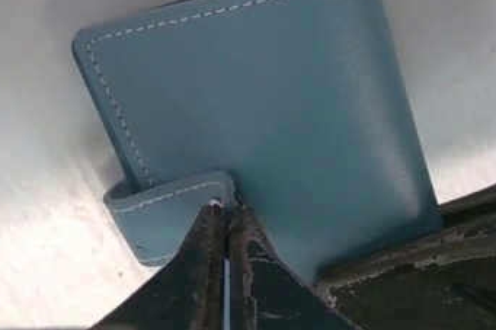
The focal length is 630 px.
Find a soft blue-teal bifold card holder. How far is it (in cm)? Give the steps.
Location: (246, 79)
Opposite edges: (124, 171), (405, 96)
Apparent size = √((405 - 124)² + (171 - 96)²) = 291 px
True size ≈ 6.9 cm
Depth = focal length × true size / apparent size = 630 × 6.9 / 291 = 14.9 cm
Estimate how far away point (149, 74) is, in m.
0.14
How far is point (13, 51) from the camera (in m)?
0.16
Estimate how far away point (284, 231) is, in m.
0.15
